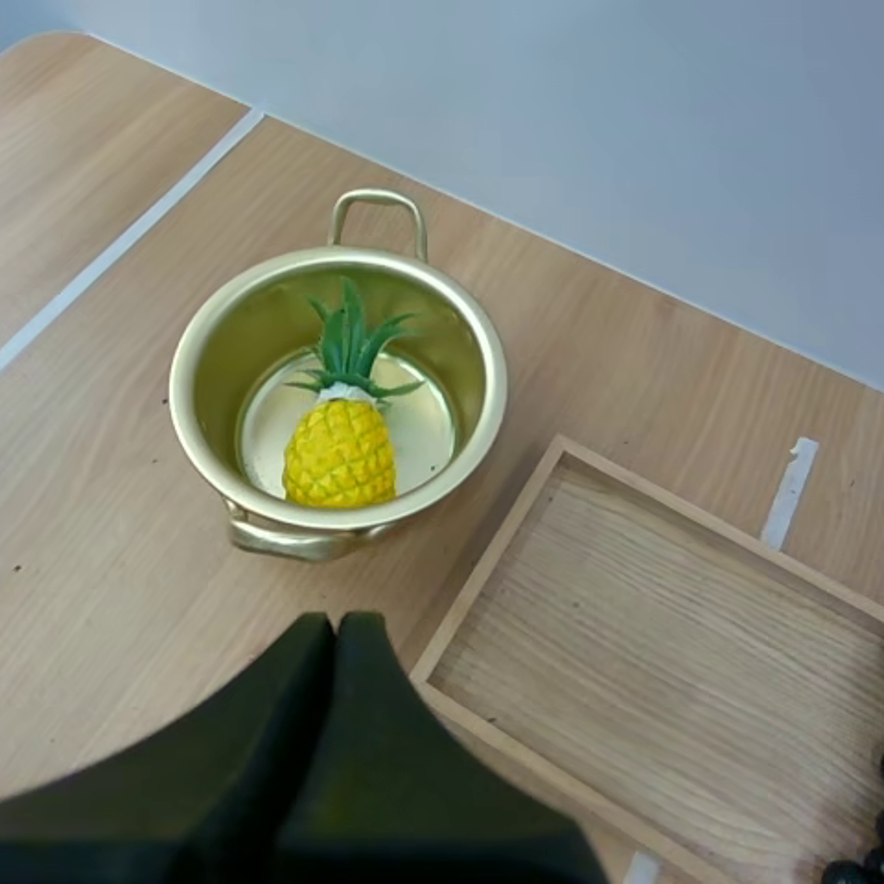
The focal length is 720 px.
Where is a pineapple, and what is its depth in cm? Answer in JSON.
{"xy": [337, 452], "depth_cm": 34.5}
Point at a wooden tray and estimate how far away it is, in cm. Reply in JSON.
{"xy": [691, 645], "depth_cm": 35.6}
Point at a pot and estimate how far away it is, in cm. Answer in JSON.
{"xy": [488, 395], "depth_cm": 34.9}
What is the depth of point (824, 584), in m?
0.357
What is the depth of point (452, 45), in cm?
41.2
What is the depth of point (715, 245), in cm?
42.4
